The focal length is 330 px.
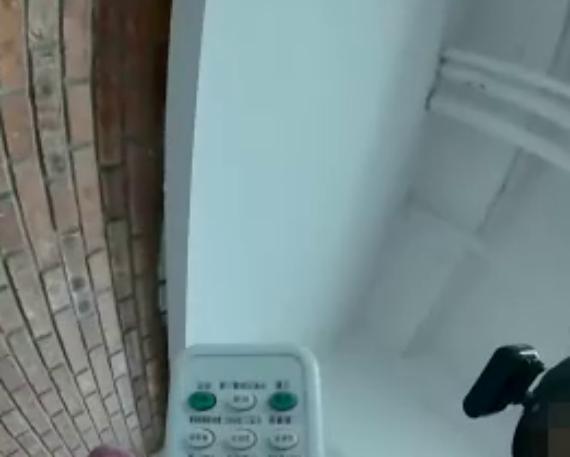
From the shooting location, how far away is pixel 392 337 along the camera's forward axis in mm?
2427

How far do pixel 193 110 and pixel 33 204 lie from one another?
13.48 inches

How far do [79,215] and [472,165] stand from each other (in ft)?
6.413

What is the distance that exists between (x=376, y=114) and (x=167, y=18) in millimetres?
833

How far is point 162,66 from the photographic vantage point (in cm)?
63.9

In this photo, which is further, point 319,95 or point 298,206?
point 298,206

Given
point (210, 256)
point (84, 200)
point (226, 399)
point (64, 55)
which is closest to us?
point (226, 399)

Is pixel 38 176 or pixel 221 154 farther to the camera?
pixel 221 154

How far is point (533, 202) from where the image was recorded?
1778mm

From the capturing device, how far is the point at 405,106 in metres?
1.411

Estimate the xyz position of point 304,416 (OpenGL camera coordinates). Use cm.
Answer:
(0.7, -5.4, -8.5)

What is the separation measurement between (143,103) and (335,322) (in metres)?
1.833

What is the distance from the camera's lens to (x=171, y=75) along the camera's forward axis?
2.011 ft

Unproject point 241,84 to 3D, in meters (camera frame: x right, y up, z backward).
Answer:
(-0.082, 0.292, -0.663)

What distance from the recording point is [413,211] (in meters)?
2.119

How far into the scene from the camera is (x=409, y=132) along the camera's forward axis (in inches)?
62.45

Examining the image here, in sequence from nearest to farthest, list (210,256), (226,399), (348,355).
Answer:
(226,399) → (210,256) → (348,355)

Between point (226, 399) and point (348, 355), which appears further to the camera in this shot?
point (348, 355)

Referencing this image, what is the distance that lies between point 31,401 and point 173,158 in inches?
28.24

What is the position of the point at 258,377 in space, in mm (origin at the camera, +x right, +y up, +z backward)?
(-7, -43, -90)

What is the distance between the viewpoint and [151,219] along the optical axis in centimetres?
77.3

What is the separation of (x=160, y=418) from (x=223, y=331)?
22.74 inches

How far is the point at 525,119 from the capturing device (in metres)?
1.385
